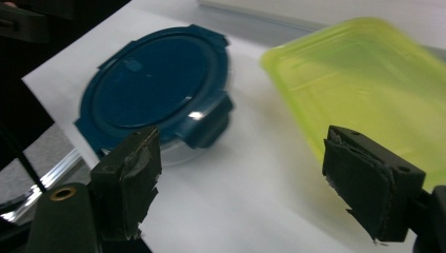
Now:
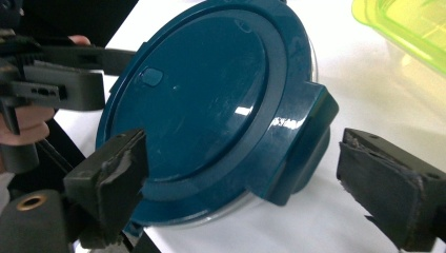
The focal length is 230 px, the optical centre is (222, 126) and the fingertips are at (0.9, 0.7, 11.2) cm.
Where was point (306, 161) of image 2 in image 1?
[209, 128]
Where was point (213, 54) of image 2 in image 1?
[178, 61]
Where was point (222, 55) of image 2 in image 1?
[183, 63]
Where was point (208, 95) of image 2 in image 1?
[168, 84]
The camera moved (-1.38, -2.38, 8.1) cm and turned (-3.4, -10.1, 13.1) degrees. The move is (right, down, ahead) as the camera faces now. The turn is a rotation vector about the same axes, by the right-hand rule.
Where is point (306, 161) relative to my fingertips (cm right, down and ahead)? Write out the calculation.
Same point in image 1: (209, 128)
Lens distortion: small
Corrected for the turn = (209, 128) rotated by (3.4, 10.1, -13.1) degrees = (249, 113)
Disparity in x = 249 - 306 = -57 px
Pixels from centre = 249 - 222 = 27 px
Depth = (focal length * move right - pixels from centre * move ahead) / disparity = (230 * (-1.38) - 27 * 8.1) / (-57) = (-317.4 - 218.7) / (-57) = -536.1 / (-57) = 9.4 cm
Right of the camera = (x - centre x) * depth / focal length = (306 - 222) * 9.4 / 230 = 3.4 cm
Down from the camera = (y - centre y) * depth / focal length = (161 - 126) * 9.4 / 230 = 1.4 cm
Offset = (right, down, depth) - fingertips = (3.4, 1.4, 9.4) - (0.9, 0.7, 11.2) = (2.5, 0.7, -1.8) cm
If I closed now, would that point be between the fingertips? maybe
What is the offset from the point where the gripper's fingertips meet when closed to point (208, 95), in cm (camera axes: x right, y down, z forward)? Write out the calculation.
Same point in image 1: (168, 84)
Lens distortion: small
Corrected for the turn = (168, 84) rotated by (3.4, 10.1, -13.1) degrees = (199, 80)
Disparity in y = 80 - 95 = -15 px
Pixels from centre = 80 - 126 = -46 px
Depth = (focal length * move down - pixels from centre * move ahead) / disparity = (230 * (-2.38) - (-46) * 8.1) / (-15) = (-547.4 - (-372.6)) / (-15) = -174.8 / (-15) = 11.7 cm
Right of the camera = (x - centre x) * depth / focal length = (208 - 222) * 11.7 / 230 = -0.7 cm
Down from the camera = (y - centre y) * depth / focal length = (95 - 126) * 11.7 / 230 = -1.6 cm
Offset = (right, down, depth) - fingertips = (-0.7, -1.6, 11.7) - (0.9, 0.7, 11.2) = (-1.6, -2.3, 0.5) cm
If I closed now, would that point be between the fingertips? no
